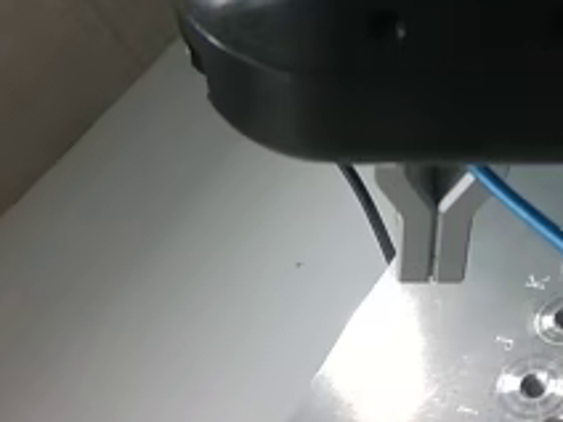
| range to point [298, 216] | 62.4 in |
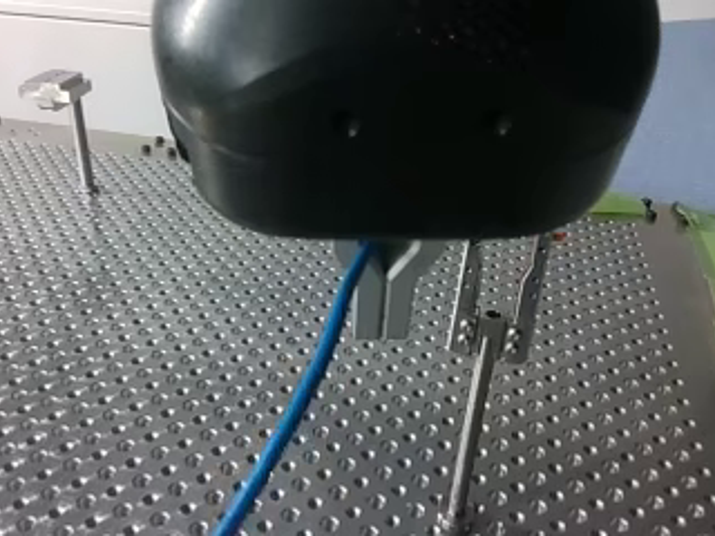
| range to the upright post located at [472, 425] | 12.0 in |
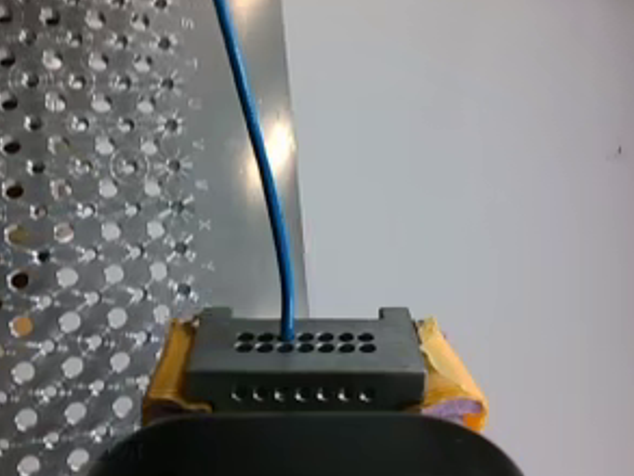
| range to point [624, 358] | 48.9 in |
